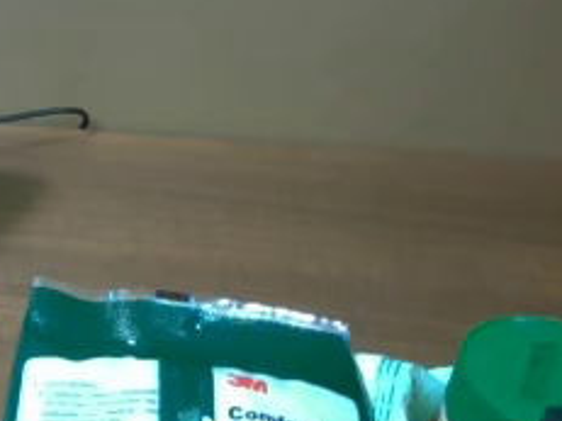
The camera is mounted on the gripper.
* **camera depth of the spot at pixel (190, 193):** 21.3 in.
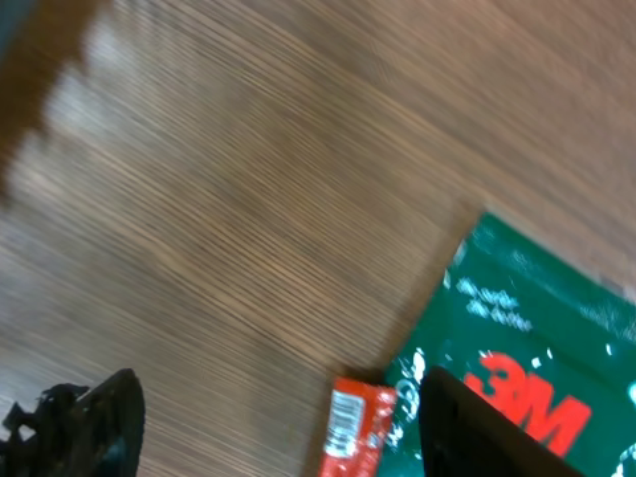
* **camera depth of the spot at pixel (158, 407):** 8.6 in.
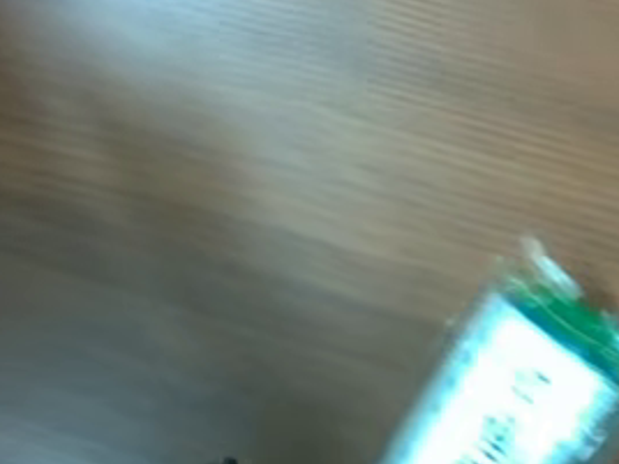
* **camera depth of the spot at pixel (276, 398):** 7.3 in.
